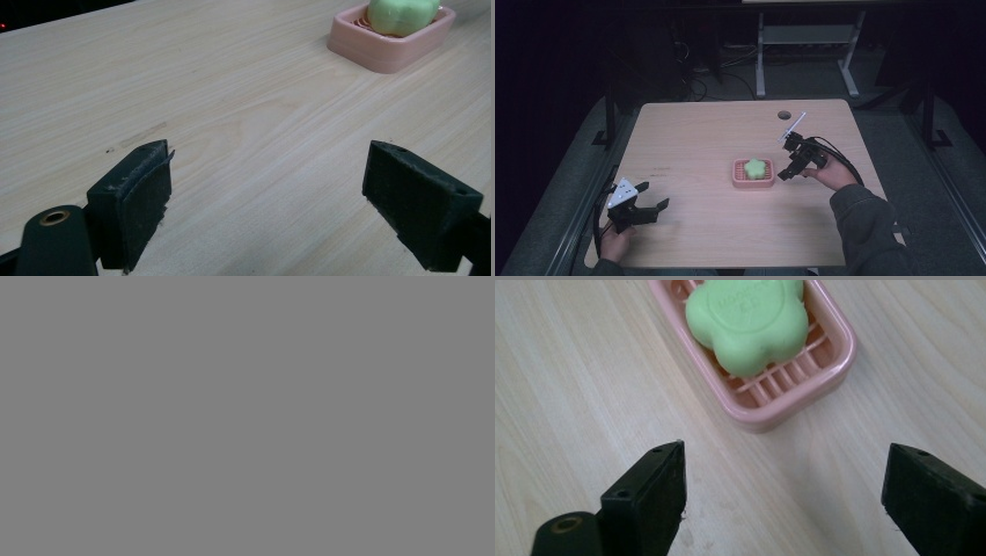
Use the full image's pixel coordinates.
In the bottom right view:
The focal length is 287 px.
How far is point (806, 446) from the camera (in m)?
0.183
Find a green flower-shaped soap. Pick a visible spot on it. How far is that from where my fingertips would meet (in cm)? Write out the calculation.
Where the fingertips would meet: pixel (778, 454), depth ≈ 11.2 cm
Green flower-shaped soap: pixel (748, 321), depth ≈ 14.0 cm
Forward = object depth - fingertip depth = 14.0 - 11.2 = 2.8 cm
Right of the fingertips ≈ -1.3 cm
Down from the fingertips ≈ -6.3 cm
Total distance = sqrt(forward^2 + right^2 + down^2) = sqrt(2.8^2 + (-1.3)^2 + (-6.3)^2) = 7.0 cm
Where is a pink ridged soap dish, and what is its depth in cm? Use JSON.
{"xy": [788, 398], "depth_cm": 15.4}
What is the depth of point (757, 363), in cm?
14.6
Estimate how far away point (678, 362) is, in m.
0.195
